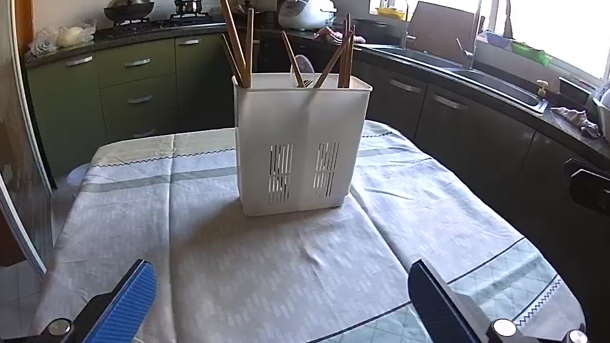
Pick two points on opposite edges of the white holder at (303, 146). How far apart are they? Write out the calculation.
Physical size ≈ 13.8 cm
Opposite edges: (235, 144), (359, 144)
Size in the image = 359 - 235 = 124 px
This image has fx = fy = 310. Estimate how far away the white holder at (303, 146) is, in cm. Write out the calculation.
Depth = focal length × physical size / size in the image = 310 × 13.8 / 124 = 34.5 cm
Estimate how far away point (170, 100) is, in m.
1.734
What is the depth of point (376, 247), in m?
0.333
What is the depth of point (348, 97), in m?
0.304
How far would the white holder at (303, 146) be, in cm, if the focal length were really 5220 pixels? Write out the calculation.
Depth = focal length × physical size / size in the image = 5220 × 13.8 / 124 = 580.9 cm
